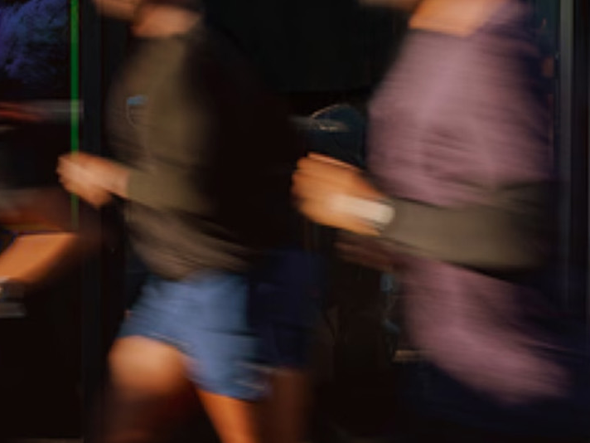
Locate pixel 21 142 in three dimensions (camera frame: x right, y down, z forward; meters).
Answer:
(-0.68, -0.20, 3.53)

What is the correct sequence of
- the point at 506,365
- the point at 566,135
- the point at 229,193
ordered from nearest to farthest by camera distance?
the point at 506,365 → the point at 229,193 → the point at 566,135

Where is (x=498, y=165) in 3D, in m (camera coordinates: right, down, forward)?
(0.42, -0.12, 3.00)

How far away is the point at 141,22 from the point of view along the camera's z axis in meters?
4.01

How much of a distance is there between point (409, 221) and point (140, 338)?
1.10 metres

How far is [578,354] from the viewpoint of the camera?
307 cm

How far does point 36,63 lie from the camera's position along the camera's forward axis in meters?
5.58

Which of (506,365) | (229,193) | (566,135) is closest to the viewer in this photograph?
(506,365)

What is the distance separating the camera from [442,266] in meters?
3.05

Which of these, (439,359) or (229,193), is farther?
(229,193)

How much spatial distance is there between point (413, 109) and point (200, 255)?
36.6 inches

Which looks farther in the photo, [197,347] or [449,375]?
[197,347]

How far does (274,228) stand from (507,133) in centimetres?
99

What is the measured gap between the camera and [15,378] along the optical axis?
3.46m

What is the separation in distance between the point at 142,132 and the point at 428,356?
4.04ft

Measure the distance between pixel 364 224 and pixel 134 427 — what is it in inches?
40.8

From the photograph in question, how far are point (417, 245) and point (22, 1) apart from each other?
298cm

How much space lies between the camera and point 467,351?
119 inches

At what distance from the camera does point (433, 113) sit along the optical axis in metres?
3.05

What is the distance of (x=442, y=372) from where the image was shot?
3.05 m

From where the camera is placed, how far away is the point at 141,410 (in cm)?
387

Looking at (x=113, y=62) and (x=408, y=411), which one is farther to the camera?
(x=113, y=62)

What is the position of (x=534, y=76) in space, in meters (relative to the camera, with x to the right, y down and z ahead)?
(0.51, -0.31, 3.09)
